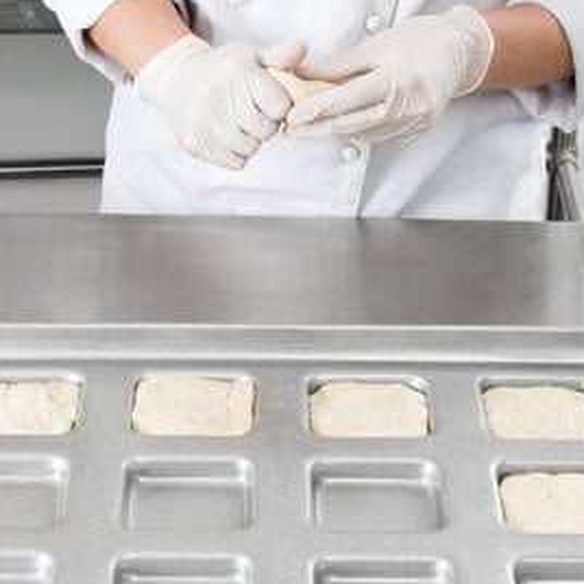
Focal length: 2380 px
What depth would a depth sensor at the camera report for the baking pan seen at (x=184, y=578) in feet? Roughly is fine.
The depth is 5 ft.
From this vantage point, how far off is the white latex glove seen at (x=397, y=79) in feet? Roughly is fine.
Close to 6 ft.
